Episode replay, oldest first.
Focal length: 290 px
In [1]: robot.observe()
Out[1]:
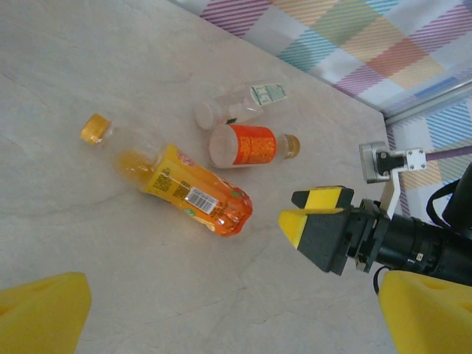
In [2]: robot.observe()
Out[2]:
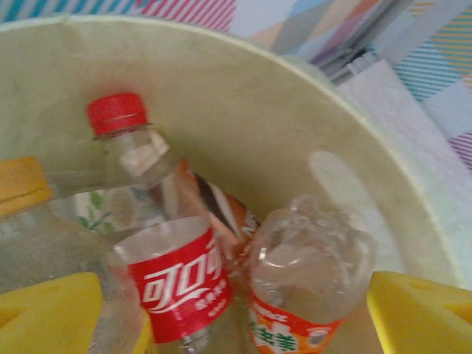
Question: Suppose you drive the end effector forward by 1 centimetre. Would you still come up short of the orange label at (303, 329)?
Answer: yes

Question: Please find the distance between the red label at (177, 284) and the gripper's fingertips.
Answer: Distance is 6.4 centimetres.

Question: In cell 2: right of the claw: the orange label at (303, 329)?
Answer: yes

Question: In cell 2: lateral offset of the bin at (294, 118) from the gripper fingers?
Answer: Looks like 3.4 centimetres right.

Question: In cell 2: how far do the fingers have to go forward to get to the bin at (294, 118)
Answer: 8.8 centimetres ahead.

